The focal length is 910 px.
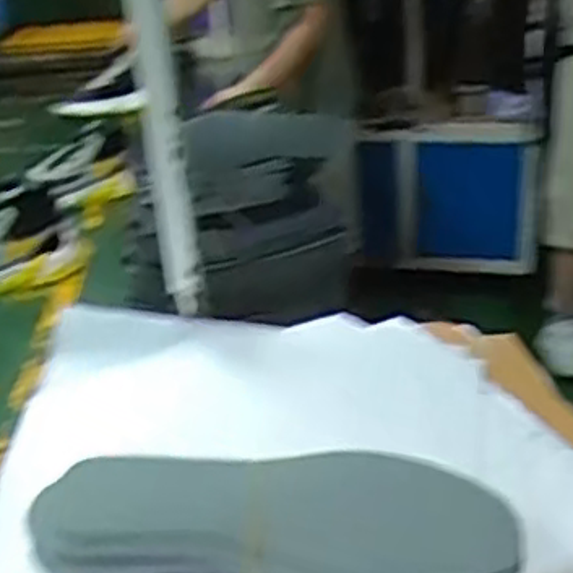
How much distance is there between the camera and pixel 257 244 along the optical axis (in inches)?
41.62

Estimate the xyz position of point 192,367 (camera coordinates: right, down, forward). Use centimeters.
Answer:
(-7.3, 6.3, 70.0)

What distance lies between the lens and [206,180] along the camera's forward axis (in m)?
1.25

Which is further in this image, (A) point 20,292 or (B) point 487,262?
(B) point 487,262

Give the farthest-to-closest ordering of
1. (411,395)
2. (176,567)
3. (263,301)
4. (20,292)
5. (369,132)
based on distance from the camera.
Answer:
(369,132), (20,292), (263,301), (411,395), (176,567)

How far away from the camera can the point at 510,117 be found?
2.44 meters

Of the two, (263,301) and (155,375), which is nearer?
(155,375)

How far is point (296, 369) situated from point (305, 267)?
1.294 ft

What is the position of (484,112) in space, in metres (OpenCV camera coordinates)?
(0.535, -0.469, 2.461)

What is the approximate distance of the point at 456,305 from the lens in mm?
2522

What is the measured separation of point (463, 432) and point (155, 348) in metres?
0.24

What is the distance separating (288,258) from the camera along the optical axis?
1057 millimetres

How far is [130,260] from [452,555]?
69.8 centimetres

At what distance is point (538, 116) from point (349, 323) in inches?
69.04

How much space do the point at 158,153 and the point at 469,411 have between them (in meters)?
0.29

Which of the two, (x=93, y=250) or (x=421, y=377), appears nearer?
(x=421, y=377)

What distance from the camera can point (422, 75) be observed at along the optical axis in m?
2.68

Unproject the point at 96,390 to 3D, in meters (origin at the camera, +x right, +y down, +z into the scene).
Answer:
(-0.145, 0.079, 0.689)

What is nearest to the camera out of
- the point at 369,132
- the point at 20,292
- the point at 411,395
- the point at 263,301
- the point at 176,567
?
the point at 176,567

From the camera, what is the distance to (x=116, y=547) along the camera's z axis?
45.6 cm

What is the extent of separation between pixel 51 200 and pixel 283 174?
19.78 inches

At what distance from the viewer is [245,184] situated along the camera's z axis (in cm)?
128.0

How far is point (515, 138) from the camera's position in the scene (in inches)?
97.39
